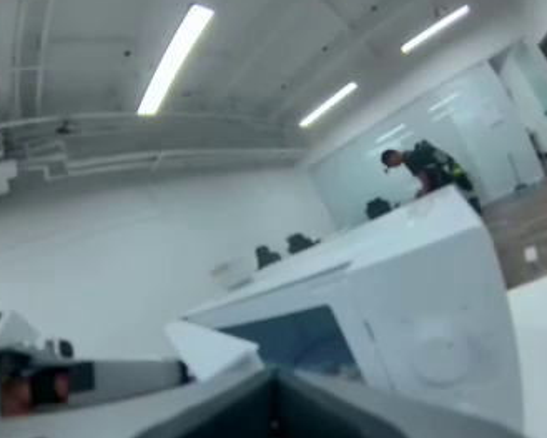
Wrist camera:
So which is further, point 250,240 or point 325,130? point 325,130
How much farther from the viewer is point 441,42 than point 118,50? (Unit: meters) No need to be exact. 1.3
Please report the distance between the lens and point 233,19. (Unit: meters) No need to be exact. 2.8
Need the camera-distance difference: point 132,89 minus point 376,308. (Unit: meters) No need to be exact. 2.8
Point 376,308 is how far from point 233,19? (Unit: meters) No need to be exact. 3.7
